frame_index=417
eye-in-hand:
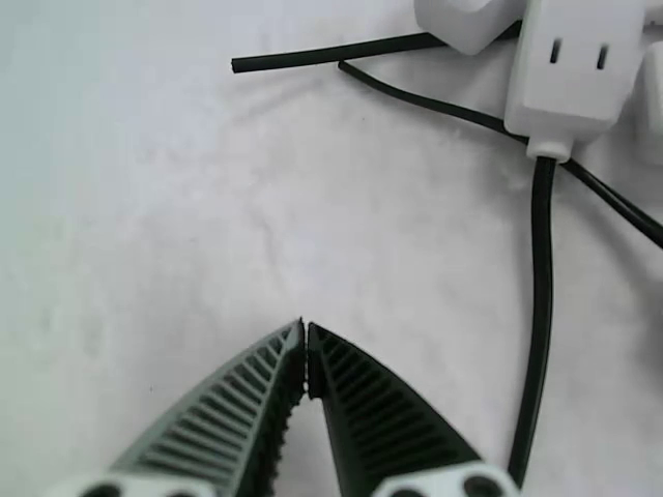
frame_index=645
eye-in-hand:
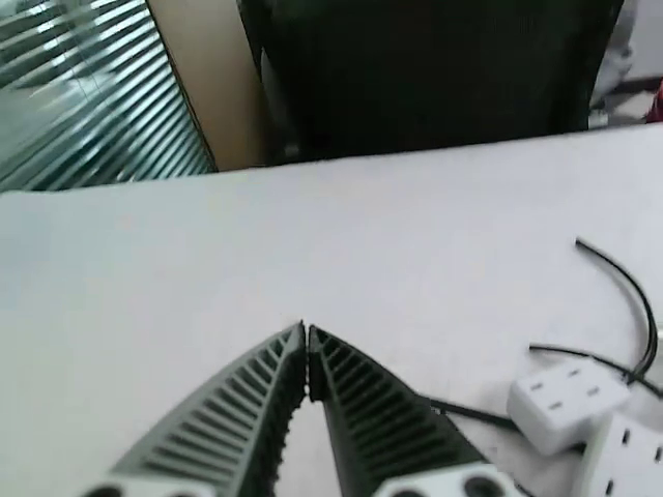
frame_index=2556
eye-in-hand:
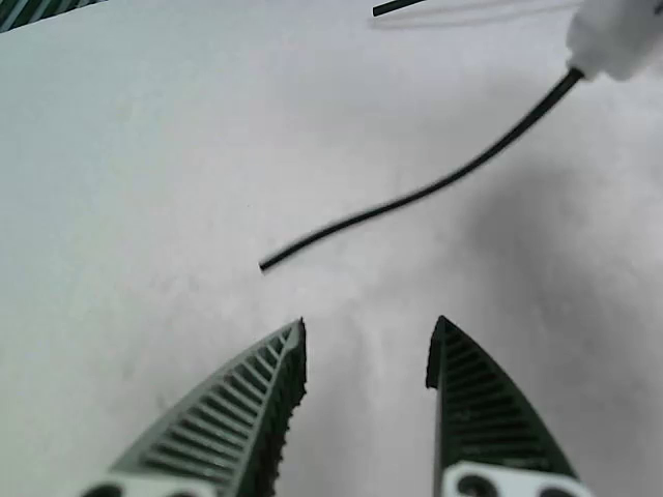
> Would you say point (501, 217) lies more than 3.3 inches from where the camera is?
yes
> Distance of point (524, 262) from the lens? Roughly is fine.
7 inches
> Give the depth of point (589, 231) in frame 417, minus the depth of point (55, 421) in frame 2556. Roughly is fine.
-2 inches
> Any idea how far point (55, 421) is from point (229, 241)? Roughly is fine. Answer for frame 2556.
4 inches
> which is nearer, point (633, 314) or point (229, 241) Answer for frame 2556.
point (633, 314)
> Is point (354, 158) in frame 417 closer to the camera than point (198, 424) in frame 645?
no
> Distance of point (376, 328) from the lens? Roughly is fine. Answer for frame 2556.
7 inches
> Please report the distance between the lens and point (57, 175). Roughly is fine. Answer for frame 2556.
10 inches
